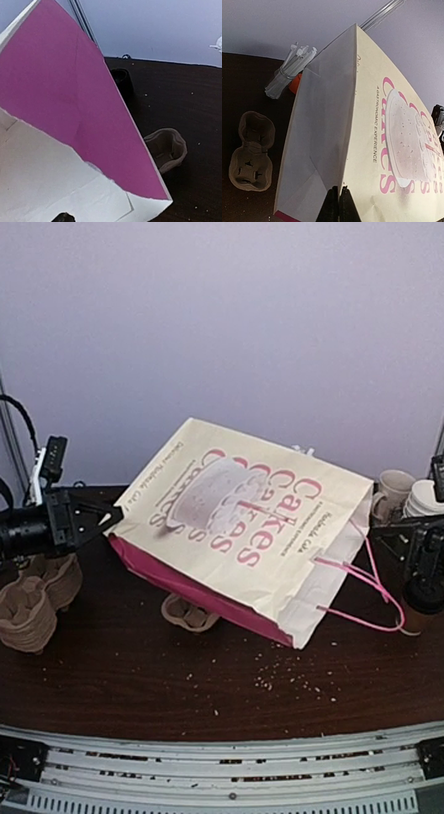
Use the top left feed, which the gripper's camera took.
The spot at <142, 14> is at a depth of 741 millimetres.
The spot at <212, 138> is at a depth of 483 millimetres.
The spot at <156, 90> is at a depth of 689 millimetres.
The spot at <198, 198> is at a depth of 397 millimetres.
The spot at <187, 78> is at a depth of 676 millimetres.
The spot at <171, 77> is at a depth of 711 millimetres.
